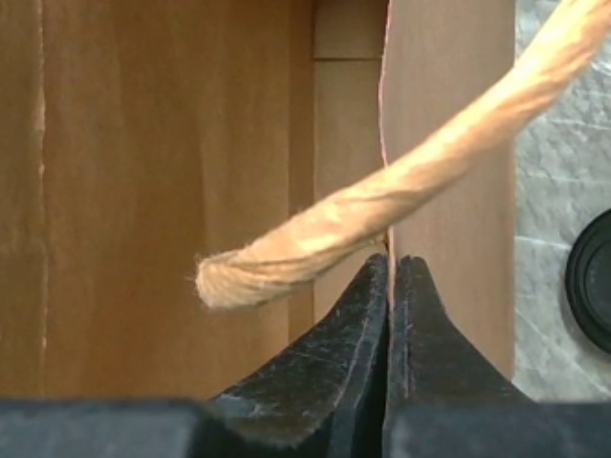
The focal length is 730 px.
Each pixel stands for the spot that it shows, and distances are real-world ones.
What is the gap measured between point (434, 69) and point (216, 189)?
5.34 inches

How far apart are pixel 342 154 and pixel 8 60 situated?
22.8 centimetres

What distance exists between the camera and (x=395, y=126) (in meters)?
0.143

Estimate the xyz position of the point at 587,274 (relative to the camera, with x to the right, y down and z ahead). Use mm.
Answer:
(163, 27, 404)

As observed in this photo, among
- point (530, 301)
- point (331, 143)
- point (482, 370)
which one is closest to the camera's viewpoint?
point (482, 370)

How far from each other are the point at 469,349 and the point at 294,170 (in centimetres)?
27.9

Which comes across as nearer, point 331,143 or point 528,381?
point 331,143

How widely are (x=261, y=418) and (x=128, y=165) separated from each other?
170 millimetres

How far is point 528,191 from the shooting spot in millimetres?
421

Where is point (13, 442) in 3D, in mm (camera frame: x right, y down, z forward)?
(-13, 10, 37)

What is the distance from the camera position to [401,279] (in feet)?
0.419

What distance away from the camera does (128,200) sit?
232mm

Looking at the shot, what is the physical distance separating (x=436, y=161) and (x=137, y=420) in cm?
7.7

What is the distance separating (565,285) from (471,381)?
350mm

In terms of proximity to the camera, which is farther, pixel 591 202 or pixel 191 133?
pixel 591 202

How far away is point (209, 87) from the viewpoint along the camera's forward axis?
0.285 meters

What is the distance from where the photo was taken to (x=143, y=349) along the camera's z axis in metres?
0.241

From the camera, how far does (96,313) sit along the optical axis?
0.218 m

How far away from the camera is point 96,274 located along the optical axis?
218 millimetres

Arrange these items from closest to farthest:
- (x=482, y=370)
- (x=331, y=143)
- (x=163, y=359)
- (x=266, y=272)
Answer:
(x=482, y=370), (x=266, y=272), (x=163, y=359), (x=331, y=143)

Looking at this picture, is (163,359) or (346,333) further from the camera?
(163,359)

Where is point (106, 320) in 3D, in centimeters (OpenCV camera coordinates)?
(-5.6, 2.6, 22.3)

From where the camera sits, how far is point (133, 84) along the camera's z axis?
235mm
